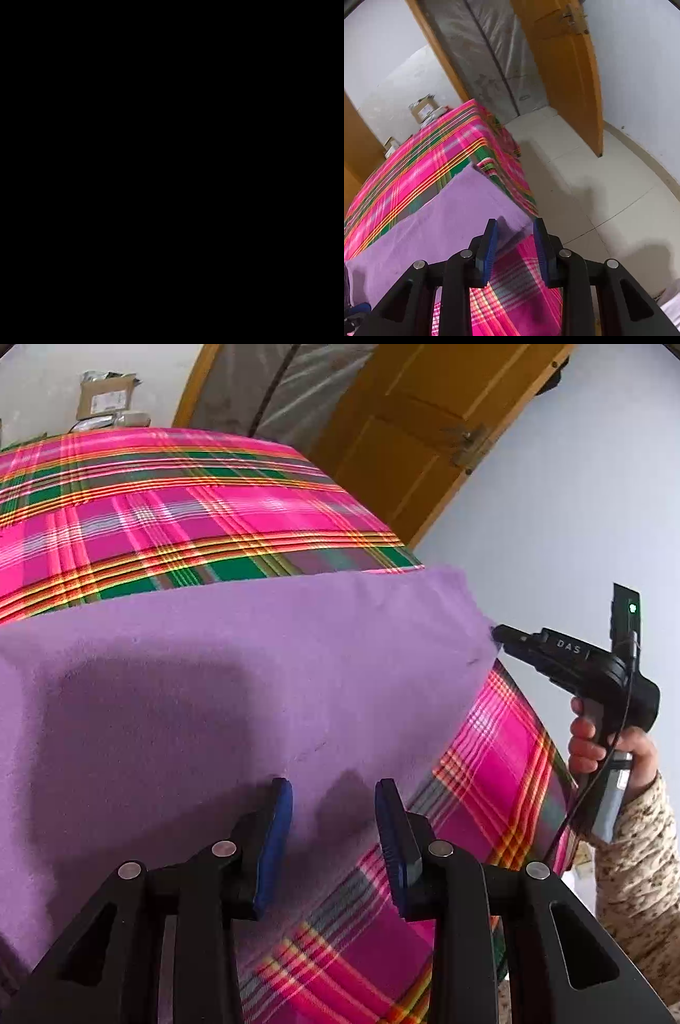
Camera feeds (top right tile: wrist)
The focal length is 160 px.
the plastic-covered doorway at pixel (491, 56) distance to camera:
132.5 cm
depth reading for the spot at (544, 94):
172.4 cm
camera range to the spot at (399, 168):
37.8 cm
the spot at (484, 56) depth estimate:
130.5 cm
